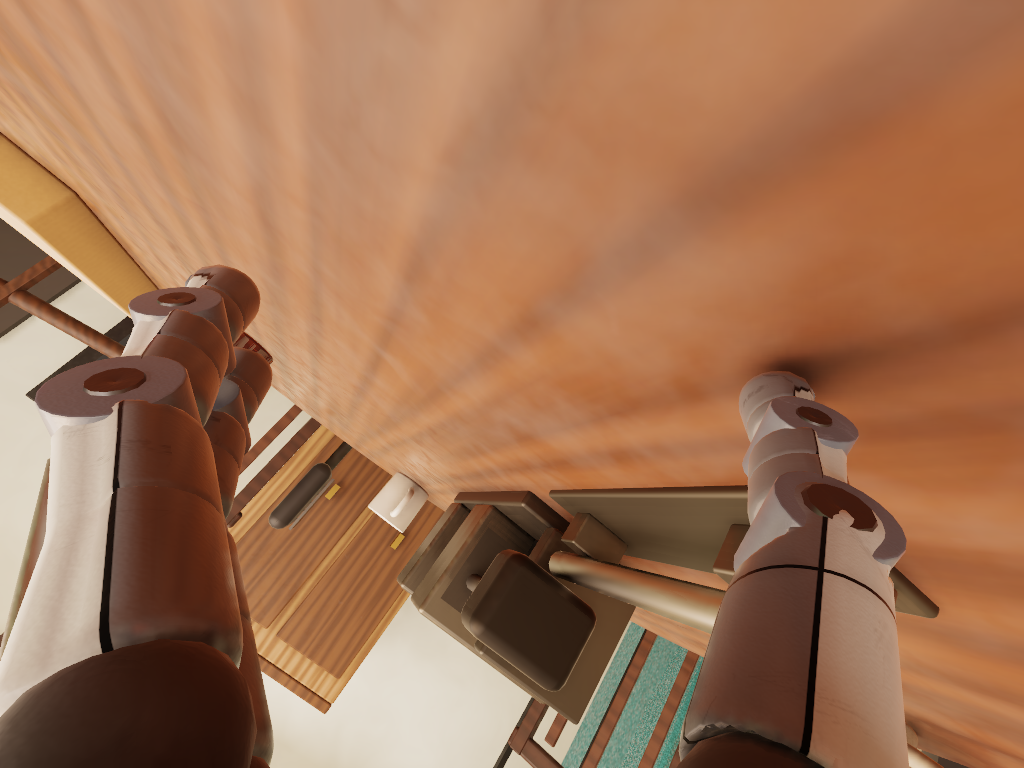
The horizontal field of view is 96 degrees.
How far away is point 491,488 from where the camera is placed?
1.622ft

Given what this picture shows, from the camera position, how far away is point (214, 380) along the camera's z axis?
8.5 cm

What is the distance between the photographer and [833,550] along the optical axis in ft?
0.225

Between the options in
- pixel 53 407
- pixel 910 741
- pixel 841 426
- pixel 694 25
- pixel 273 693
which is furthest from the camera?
pixel 273 693

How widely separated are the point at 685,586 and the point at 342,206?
0.793 feet

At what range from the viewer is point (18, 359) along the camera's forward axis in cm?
283.0

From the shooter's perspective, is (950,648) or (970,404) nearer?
(970,404)

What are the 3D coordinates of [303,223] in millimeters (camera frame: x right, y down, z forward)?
(-113, -87, 251)

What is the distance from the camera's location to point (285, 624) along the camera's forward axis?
2239 millimetres

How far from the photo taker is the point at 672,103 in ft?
0.314

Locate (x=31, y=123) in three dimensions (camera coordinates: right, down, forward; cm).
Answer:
(-46.2, -25.0, 44.5)

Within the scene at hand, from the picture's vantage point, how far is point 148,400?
65 millimetres

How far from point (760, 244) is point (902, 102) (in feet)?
0.117

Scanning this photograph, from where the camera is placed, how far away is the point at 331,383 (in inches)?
22.54

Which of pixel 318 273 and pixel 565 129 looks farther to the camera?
pixel 318 273

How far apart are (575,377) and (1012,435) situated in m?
0.133

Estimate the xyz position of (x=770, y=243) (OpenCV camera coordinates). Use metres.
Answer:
(0.059, -0.032, 0.106)

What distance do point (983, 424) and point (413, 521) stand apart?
2.629m

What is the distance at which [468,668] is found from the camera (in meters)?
3.330

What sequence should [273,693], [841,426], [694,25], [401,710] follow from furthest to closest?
[401,710], [273,693], [841,426], [694,25]

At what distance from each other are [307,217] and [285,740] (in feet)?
12.237

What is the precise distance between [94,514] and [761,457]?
0.362 ft

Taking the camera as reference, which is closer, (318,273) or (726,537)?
(726,537)
